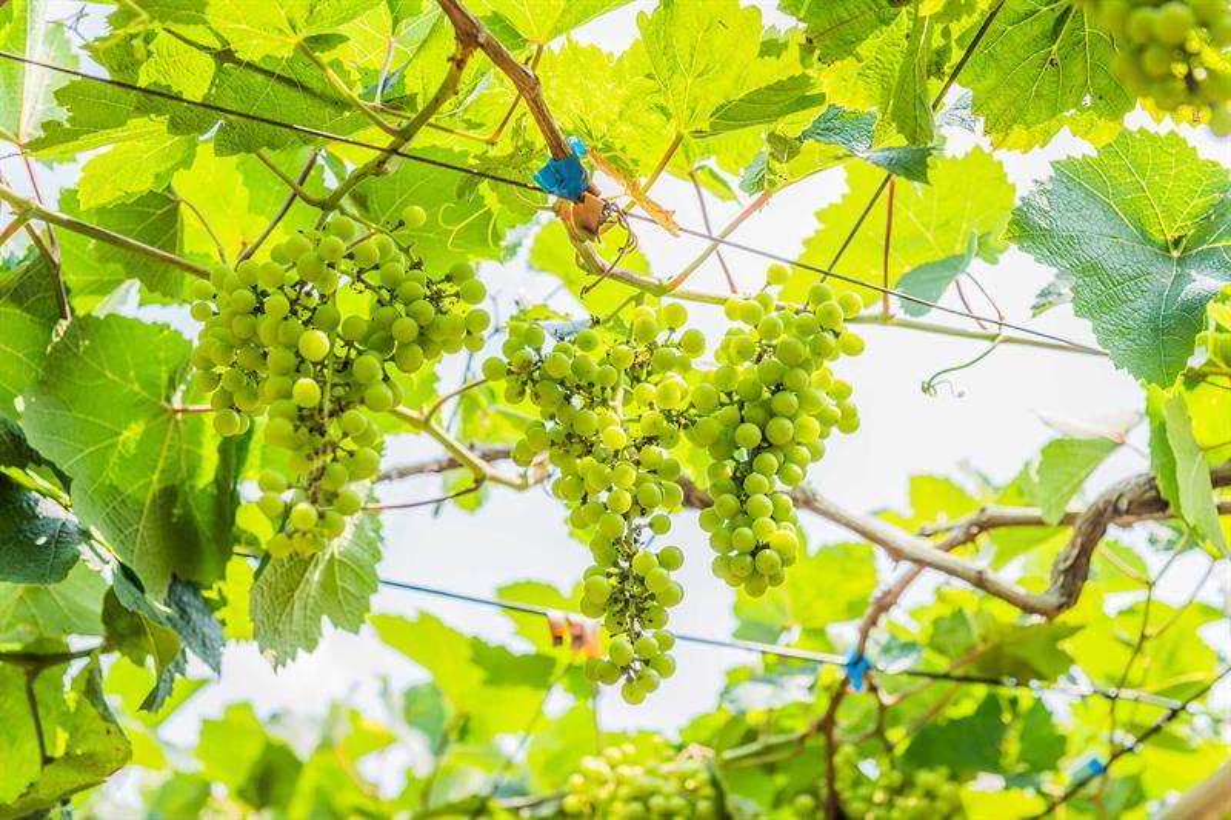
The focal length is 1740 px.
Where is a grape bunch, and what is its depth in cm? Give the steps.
Location: (613, 466)
Opposite edges: (594, 328), (643, 697)
Span in the image = sqrt((643 - 594)^2 + (697 - 328)^2) = 372 px
Actual span: about 18.1 cm
Distance from the camera = focal length * actual span / span in the image = 1740 * 18.1 / 372 = 84.7 cm
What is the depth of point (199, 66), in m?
0.871
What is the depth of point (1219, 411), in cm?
111.2
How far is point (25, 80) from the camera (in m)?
1.014
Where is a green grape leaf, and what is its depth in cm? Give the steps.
Location: (137, 448)
Opposite edges: (73, 322), (202, 580)
Span in the image = sqrt((202 - 73)^2 + (580 - 322)^2) = 288 px
Actual span: about 16.5 cm
Distance from the camera = focal length * actual span / span in the image = 1740 * 16.5 / 288 = 99.7 cm
